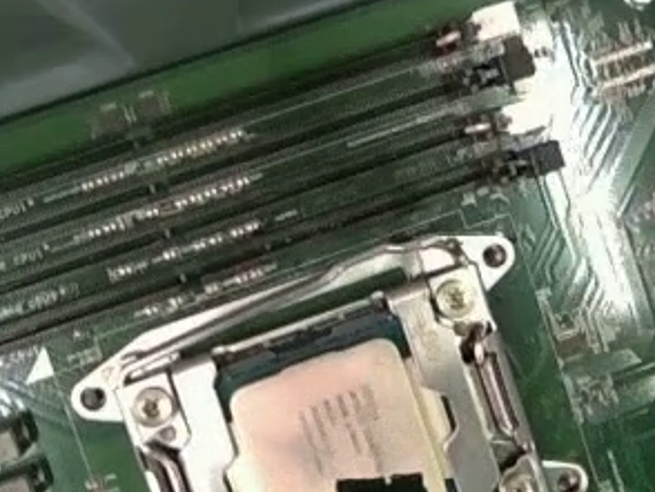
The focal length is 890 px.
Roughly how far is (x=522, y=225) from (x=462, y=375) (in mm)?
36

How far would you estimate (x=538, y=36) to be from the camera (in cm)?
19.8

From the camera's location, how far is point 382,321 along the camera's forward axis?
0.20 metres

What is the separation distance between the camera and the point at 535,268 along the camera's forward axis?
20.3 cm

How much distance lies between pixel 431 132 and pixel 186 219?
0.186ft

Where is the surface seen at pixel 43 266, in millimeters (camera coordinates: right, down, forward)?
(-61, 4, 190)

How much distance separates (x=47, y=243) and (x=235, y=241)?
40 millimetres

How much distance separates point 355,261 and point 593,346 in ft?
0.20

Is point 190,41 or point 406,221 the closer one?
point 190,41

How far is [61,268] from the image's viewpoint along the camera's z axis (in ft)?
0.62

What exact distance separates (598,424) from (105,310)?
115mm

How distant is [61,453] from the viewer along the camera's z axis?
0.20 meters

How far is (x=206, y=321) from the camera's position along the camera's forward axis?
0.640ft

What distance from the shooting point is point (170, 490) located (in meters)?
0.20

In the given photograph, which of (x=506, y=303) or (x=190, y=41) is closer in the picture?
(x=190, y=41)

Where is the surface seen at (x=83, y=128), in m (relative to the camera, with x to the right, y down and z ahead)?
(-0.052, -0.026, 0.189)

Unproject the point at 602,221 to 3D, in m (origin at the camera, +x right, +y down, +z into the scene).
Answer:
(0.063, -0.006, 0.204)

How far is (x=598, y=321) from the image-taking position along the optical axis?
206 millimetres

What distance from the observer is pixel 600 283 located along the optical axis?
0.20m

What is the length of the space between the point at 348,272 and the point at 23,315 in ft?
0.23
